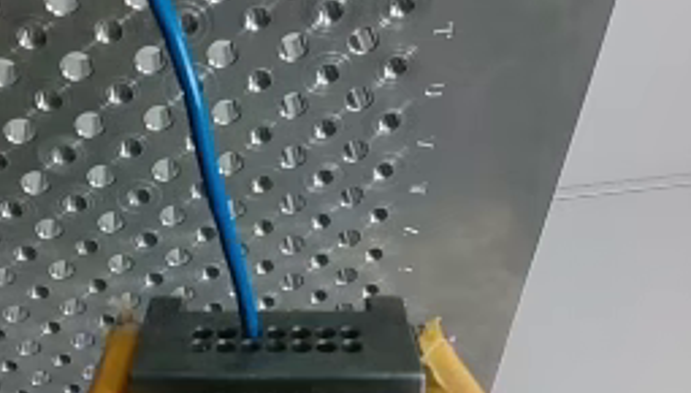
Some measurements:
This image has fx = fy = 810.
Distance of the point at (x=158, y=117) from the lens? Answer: 24.0 centimetres
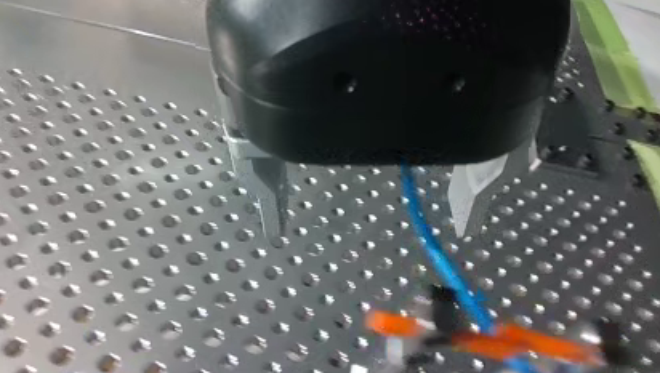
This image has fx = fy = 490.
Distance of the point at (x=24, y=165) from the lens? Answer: 27.1 centimetres
